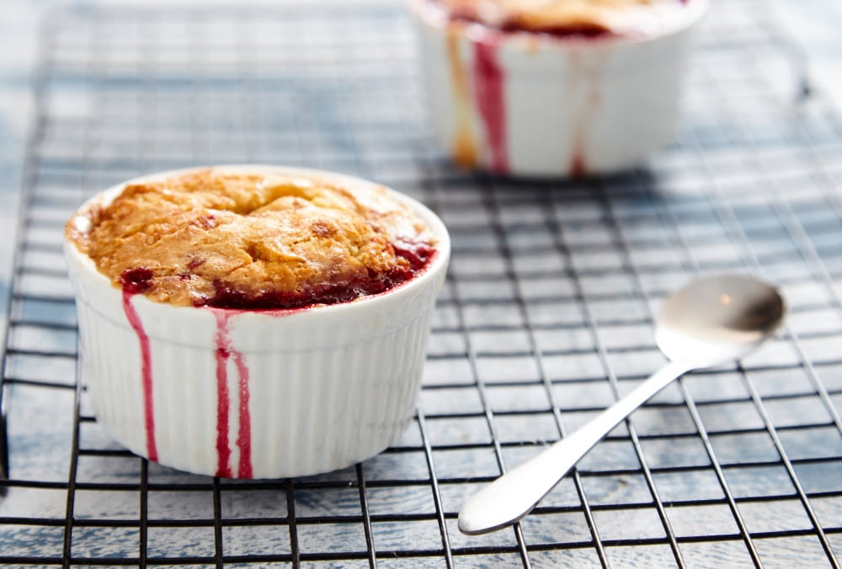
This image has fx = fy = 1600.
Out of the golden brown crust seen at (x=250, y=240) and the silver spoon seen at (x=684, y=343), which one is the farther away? the silver spoon
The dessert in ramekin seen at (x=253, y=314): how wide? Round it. approximately 0.08 m
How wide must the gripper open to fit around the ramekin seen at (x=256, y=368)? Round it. approximately 0.08 m
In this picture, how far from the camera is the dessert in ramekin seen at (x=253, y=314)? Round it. approximately 0.35 m
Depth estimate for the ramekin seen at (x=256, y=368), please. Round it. approximately 0.36 m
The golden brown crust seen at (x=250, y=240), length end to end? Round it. approximately 0.09 m
